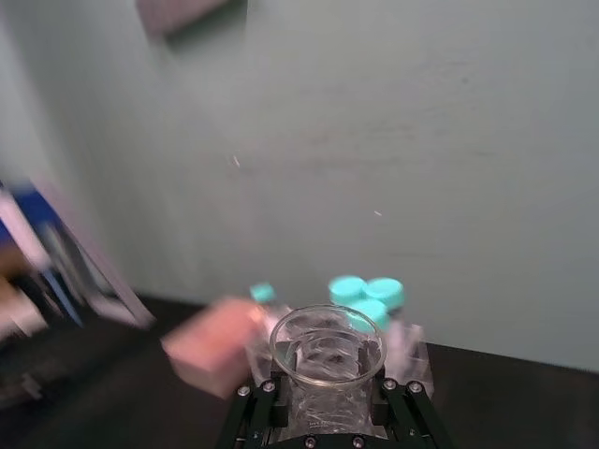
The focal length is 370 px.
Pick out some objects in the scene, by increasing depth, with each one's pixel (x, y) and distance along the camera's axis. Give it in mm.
- blue object: [374, 310]; 295 mm
- blue object: [389, 291]; 317 mm
- clear bottle with teal cap: [389, 291]; 317 mm
- blue object: [343, 290]; 334 mm
- blue object: [261, 293]; 374 mm
- clear bottle with teal cap: [259, 356]; 382 mm
- pink box: [207, 351]; 411 mm
- blue object: [36, 210]; 537 mm

